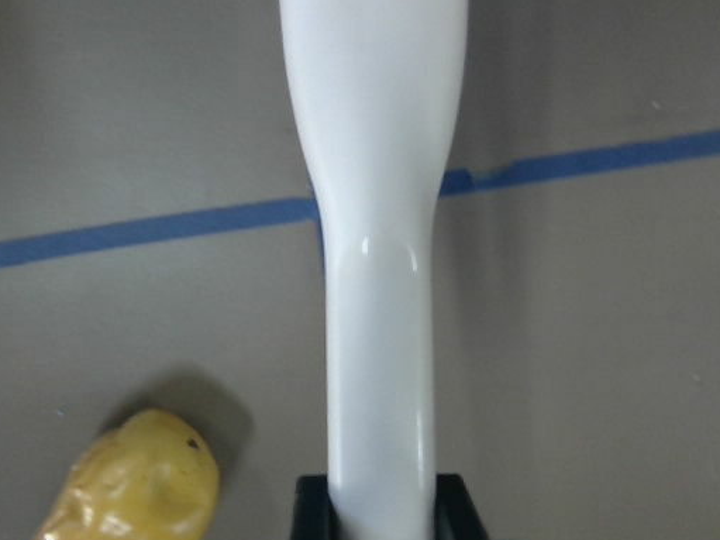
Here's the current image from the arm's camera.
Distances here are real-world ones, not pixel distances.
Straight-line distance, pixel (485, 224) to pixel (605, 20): 8 centimeters.
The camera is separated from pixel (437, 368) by 29 centimeters.
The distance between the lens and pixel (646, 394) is 30 centimeters.
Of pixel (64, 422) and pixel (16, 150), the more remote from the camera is pixel (64, 422).
